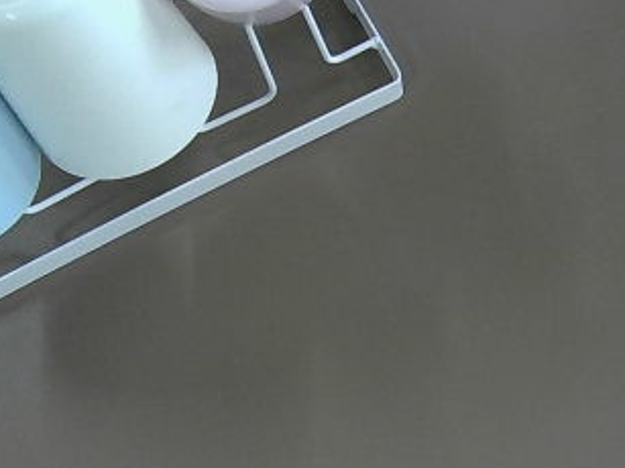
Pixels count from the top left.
real distance the spot at pixel 371,245 to the spot at pixel 483,147 - 6.7 cm
depth at the spot at pixel 233,210 - 40.8 cm
camera-to-spot at pixel 151,383 distance - 38.3 cm
depth to the spot at pixel 483,147 - 41.1 cm
the spot at pixel 294,194 z-depth - 40.9 cm
